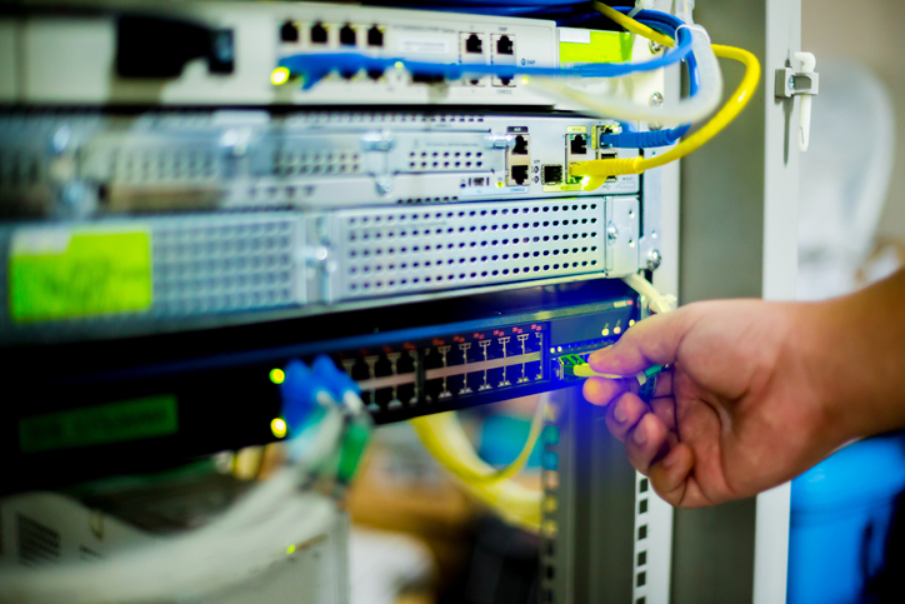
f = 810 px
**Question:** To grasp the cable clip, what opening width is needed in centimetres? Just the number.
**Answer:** 2.7

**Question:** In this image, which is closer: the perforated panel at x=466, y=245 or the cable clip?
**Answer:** perforated panel

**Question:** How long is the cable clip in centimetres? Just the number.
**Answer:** 6.0

